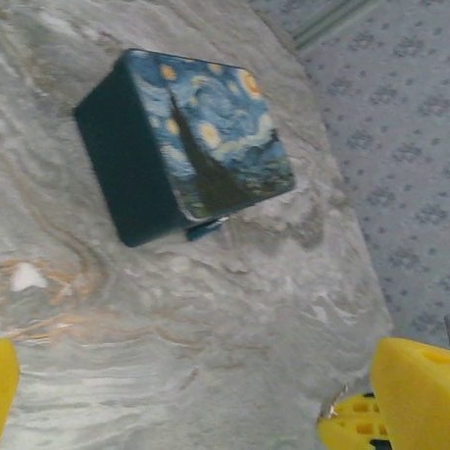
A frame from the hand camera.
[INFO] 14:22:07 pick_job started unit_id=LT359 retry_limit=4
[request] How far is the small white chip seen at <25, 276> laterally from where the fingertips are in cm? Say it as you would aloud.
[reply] left: ten centimetres
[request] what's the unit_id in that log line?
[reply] The unit_id is LT359.
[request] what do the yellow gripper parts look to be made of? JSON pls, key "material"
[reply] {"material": "plastic"}
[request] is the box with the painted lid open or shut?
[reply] The box is shut.
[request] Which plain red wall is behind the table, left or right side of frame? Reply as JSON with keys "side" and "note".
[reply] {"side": "right", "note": "the surface there isn't plain red, it's pale grey-blue with a floral pattern"}
